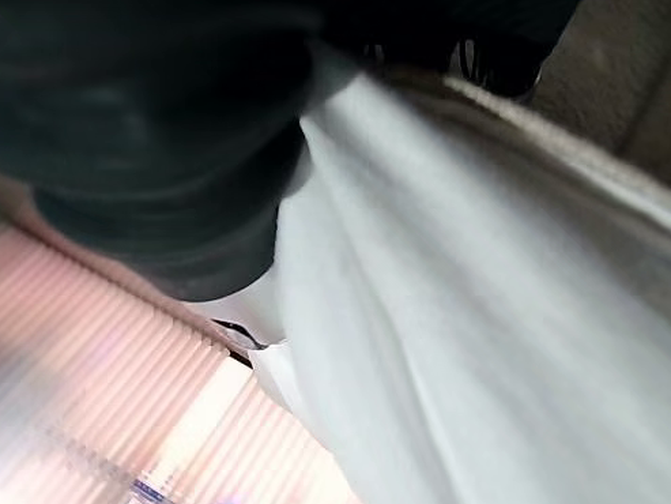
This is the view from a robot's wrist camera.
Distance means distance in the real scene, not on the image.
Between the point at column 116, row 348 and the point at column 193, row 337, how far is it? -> 0.9 ft
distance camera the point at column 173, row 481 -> 4.7 ft
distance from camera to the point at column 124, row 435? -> 4.8 ft
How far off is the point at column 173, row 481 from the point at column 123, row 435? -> 0.8 ft
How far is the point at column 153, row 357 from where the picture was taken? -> 5.3 ft
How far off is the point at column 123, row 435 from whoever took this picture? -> 4.8 ft
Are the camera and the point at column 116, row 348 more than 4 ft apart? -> yes
